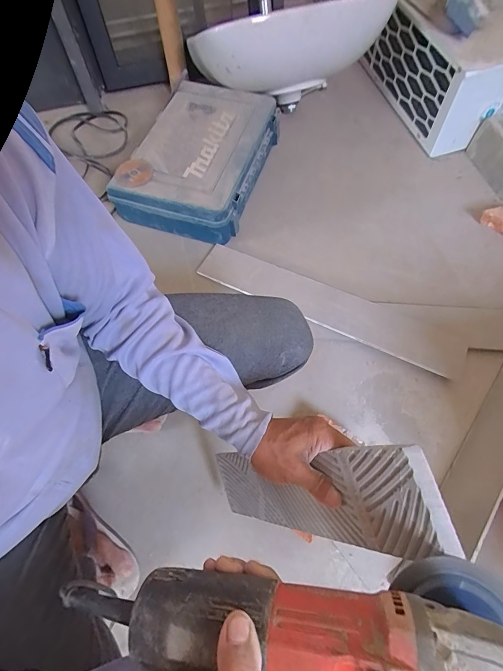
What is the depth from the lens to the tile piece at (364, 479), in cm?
40.9
